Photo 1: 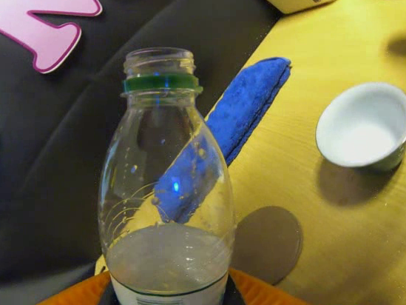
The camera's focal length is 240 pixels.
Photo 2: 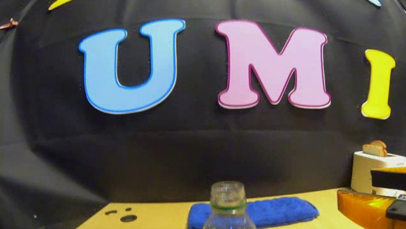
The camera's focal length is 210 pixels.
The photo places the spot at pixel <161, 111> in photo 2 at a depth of 55 cm.
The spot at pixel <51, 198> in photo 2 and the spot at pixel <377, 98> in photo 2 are 127 cm apart.
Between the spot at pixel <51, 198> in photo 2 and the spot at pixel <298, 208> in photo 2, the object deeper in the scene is the spot at pixel <51, 198> in photo 2.
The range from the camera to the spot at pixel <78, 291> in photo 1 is 9 cm.
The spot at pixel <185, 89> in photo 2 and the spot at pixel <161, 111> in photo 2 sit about 9 cm from each other.
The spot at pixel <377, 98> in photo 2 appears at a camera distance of 54 cm.
